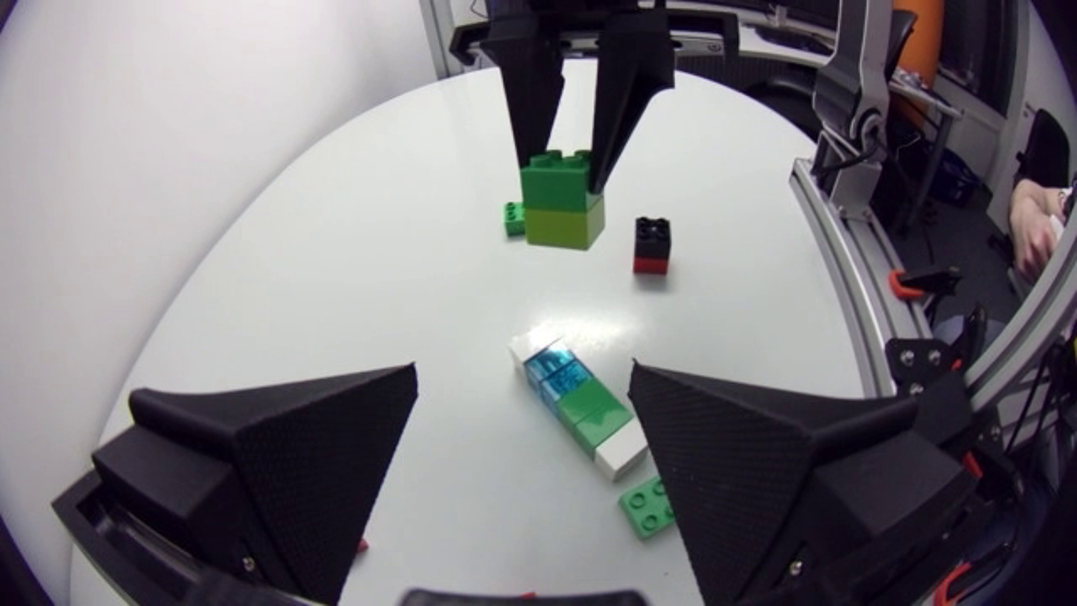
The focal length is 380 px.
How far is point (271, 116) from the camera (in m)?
0.617
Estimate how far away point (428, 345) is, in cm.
31.1
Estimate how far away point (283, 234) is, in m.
0.480
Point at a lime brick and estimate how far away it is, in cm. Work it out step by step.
Pixel: (556, 228)
Edge pixels: (525, 223), (603, 223)
Apparent size = 603 - 525 = 78 px
Actual size ≈ 3.7 cm
Distance from the camera = focal length · actual size / apparent size = 380 · 3.7 / 78 = 18.0 cm
